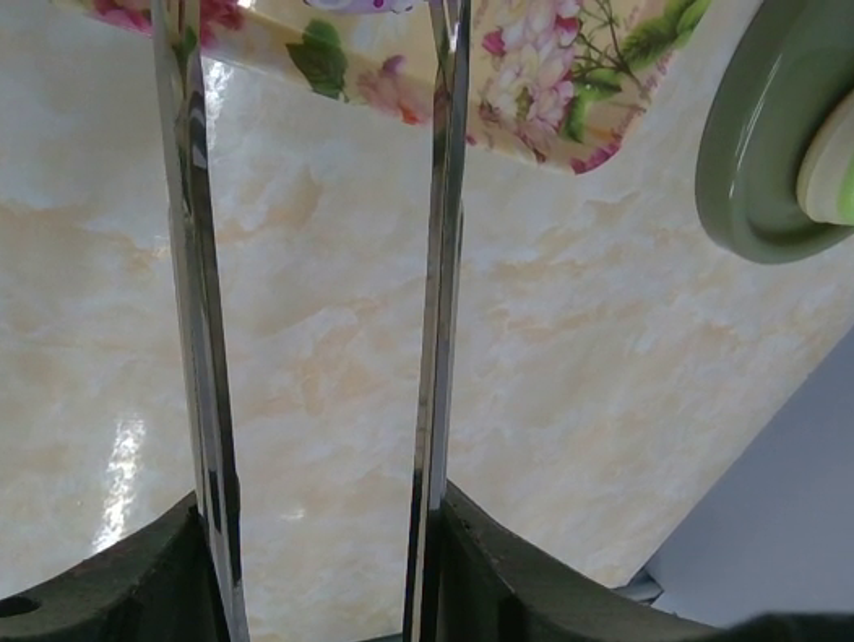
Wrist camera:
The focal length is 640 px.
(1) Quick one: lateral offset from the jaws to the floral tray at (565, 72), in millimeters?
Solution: Maybe 78 millimeters to the right.
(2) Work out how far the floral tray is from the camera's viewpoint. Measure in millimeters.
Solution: 209 millimeters.
